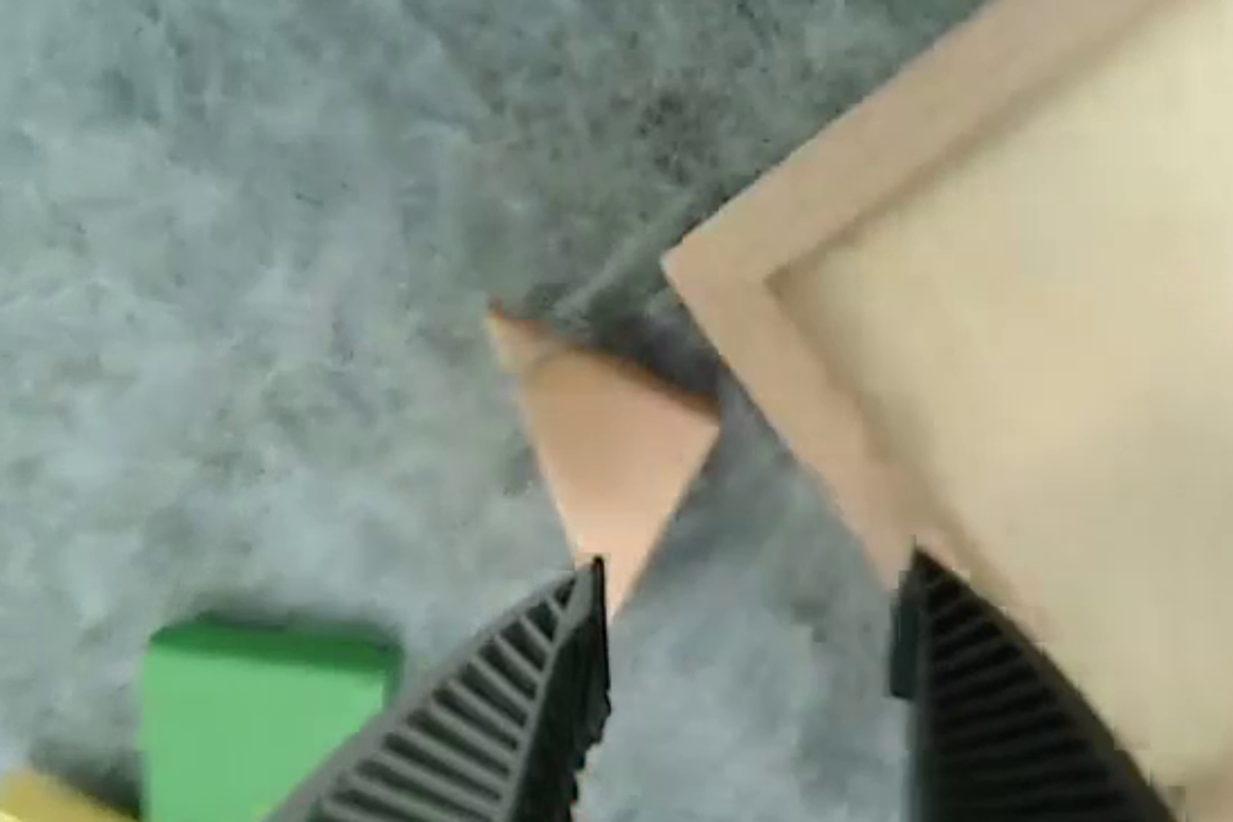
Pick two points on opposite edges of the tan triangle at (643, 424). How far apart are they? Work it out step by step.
Real size ≈ 2.5 cm
Edge pixels: (537, 466), (705, 400)
Apparent size = √((705 − 537)² + (466 − 400)²) = 180 px
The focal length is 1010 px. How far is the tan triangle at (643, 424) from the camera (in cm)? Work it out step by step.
Distance = focal length × real size / apparent size = 1010 × 2.5 / 180 = 14.0 cm
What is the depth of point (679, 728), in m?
0.16
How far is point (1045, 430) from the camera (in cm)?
14.5
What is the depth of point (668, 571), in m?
0.15
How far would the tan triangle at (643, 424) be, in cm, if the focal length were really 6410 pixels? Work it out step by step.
Distance = focal length × real size / apparent size = 6410 × 2.5 / 180 = 89.0 cm
